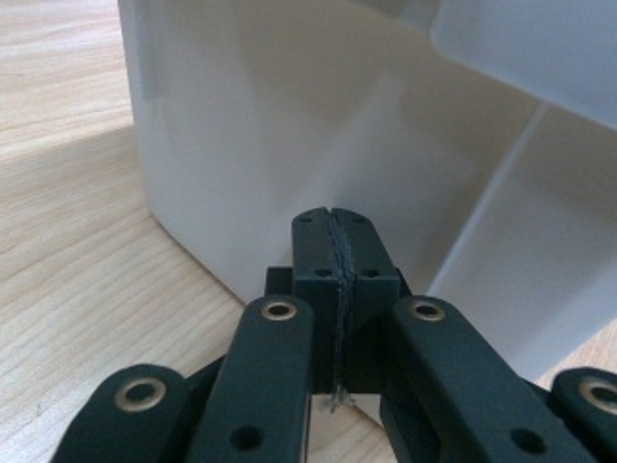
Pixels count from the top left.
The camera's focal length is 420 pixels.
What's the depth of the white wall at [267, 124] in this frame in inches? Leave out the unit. 4.1
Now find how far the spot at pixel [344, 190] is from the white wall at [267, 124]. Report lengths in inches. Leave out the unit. 1.0
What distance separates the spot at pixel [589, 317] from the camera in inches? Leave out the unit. 3.0
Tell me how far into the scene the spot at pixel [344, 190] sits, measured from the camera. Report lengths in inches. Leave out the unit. 3.8
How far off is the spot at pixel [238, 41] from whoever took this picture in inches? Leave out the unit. 3.8
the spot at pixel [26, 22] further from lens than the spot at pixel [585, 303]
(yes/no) yes
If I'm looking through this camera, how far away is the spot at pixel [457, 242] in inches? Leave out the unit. 3.3
